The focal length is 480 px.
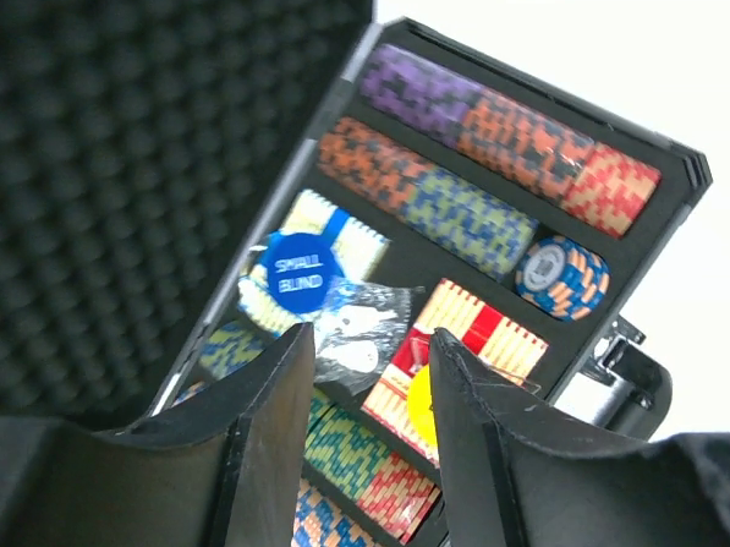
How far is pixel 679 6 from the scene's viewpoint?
0.288m

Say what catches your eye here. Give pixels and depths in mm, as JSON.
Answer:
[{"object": "yellow button", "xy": [420, 399], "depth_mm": 254}]

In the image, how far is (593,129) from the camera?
25.4cm

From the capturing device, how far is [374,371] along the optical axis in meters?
0.282

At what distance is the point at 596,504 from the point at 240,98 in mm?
280

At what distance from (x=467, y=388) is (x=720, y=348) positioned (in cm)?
25.4

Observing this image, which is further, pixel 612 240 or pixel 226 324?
pixel 226 324

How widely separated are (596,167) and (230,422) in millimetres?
226

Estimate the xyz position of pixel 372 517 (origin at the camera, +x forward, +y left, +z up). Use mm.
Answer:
(270, -4, -139)

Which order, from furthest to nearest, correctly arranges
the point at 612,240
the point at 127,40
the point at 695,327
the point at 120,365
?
the point at 120,365
the point at 695,327
the point at 612,240
the point at 127,40

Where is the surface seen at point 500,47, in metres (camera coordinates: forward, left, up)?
(0.324, -0.092, 0.154)

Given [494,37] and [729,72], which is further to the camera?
[494,37]

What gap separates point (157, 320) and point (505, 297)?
0.733 ft

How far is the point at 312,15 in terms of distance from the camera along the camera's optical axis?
0.913ft

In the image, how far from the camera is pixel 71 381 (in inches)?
11.49

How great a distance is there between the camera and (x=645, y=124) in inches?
11.41

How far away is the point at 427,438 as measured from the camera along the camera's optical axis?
0.251 metres

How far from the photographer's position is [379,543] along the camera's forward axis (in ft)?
0.910
